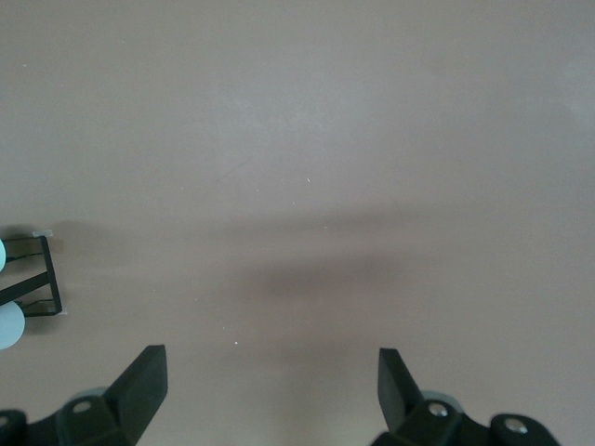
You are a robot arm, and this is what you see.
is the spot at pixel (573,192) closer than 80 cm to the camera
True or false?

True.

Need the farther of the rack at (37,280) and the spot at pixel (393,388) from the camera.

The rack at (37,280).

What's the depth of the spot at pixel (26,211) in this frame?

About 56.7 cm.

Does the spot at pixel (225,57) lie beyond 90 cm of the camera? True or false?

False.

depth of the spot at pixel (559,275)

About 59.2 cm.

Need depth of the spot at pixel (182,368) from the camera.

About 61.7 cm.

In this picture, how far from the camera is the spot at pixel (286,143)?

About 55.2 cm.

